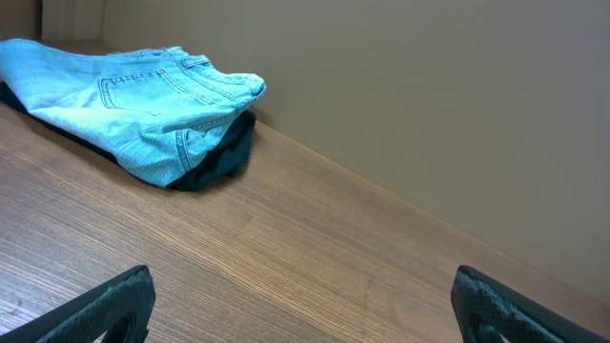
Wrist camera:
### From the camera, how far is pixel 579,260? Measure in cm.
60.9 cm.

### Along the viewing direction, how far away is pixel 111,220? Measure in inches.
11.4 in, roughly.

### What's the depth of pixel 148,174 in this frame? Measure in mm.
I'd say 335 mm.

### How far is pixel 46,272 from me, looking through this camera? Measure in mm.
It's about 229 mm away.

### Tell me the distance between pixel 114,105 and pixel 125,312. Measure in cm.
Close to 39.0 cm.

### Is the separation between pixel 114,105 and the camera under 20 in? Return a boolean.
true

